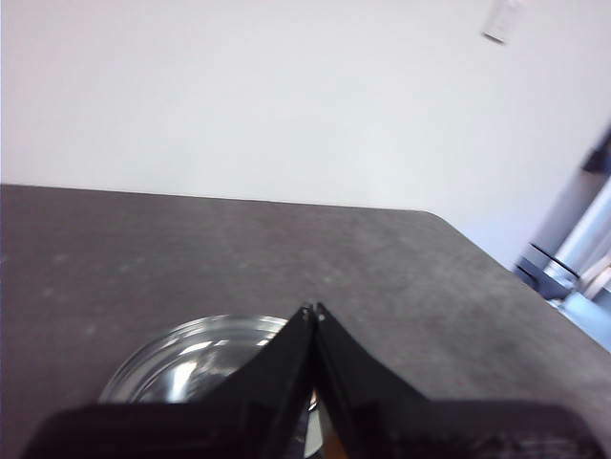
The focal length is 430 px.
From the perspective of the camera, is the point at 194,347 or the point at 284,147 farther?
the point at 284,147

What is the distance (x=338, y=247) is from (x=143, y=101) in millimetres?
451

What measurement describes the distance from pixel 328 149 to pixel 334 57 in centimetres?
20.4

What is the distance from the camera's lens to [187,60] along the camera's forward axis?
0.72 m

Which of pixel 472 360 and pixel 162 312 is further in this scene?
pixel 472 360

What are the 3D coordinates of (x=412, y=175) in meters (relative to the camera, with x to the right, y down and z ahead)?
(0.273, -0.149, 1.179)

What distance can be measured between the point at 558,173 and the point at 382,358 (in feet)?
4.00

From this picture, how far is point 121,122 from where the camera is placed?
72.9cm

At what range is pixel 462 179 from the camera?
1.29 metres

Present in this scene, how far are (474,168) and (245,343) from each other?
3.572 feet

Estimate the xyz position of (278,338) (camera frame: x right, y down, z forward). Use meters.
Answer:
(-0.008, 0.026, 0.105)

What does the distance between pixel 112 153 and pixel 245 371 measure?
0.76 metres

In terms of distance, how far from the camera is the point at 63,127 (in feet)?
2.27

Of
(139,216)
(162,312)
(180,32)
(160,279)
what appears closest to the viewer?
(162,312)

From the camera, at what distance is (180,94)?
0.75 meters

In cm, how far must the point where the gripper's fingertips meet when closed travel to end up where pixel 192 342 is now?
25.3

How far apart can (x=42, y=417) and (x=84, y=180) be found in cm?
45.8

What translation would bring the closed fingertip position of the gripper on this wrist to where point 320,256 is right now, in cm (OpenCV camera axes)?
(1.5, 2.4, 70.1)

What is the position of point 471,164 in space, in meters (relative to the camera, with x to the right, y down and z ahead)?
(0.462, -0.190, 1.267)

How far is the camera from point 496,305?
2.989 ft

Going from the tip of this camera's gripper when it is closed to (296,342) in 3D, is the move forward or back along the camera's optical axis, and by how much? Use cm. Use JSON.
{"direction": "back", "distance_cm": 3.0}

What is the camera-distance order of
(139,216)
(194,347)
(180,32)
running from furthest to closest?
(139,216) > (180,32) > (194,347)

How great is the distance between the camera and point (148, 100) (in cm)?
73.0

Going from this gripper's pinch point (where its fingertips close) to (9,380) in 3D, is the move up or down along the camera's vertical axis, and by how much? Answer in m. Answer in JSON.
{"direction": "down", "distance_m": 0.120}

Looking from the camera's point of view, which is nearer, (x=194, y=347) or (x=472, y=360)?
(x=194, y=347)

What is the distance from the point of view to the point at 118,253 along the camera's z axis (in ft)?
2.10

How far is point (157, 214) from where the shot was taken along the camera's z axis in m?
0.77
